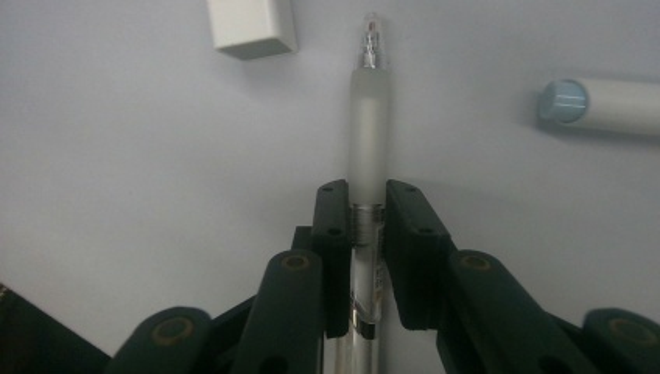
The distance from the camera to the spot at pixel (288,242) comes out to 0.12 meters.
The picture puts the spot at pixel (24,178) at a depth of 0.13 meters.
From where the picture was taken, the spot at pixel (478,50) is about 0.10 meters away.
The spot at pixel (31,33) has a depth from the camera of 0.12 meters.
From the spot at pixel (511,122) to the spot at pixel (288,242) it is 0.08 meters.
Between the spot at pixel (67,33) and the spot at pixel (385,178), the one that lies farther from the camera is the spot at pixel (67,33).
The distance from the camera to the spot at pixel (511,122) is 0.10 meters.
